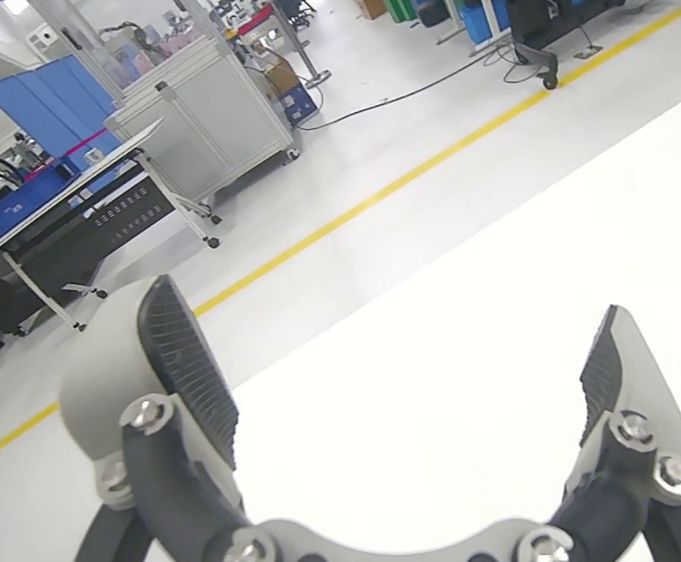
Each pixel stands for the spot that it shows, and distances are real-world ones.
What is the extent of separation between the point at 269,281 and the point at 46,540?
4.536ft

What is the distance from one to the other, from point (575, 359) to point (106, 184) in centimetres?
296.8

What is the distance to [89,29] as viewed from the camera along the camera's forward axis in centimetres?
276.8

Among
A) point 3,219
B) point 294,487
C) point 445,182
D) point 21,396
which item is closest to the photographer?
point 294,487

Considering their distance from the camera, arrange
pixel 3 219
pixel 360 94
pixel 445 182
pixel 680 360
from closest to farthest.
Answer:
1. pixel 680 360
2. pixel 445 182
3. pixel 3 219
4. pixel 360 94

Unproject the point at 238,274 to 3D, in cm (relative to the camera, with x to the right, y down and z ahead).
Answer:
(-54.8, -3.7, 234.3)

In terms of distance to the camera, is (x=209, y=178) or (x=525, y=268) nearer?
(x=525, y=268)

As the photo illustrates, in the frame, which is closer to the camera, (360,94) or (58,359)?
(58,359)

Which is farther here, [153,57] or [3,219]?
[153,57]

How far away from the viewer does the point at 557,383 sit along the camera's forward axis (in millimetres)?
302

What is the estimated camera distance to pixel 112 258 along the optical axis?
375.9cm

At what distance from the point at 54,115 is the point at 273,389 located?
23.701 ft

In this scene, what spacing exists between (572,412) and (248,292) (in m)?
1.975

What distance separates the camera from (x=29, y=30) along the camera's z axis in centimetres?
661.7

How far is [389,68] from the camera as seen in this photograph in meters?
3.510

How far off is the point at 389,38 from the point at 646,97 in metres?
3.312

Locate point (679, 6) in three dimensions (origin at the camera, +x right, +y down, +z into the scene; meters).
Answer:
(1.756, -1.457, 1.839)

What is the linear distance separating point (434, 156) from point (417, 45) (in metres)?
2.111

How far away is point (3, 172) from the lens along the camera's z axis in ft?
10.869

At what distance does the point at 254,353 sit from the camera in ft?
5.892

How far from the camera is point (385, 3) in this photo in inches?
195.23

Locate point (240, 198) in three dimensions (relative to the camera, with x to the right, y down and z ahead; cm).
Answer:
(-71.3, -59.7, 313.2)

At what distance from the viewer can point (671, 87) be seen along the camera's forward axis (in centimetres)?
147.5
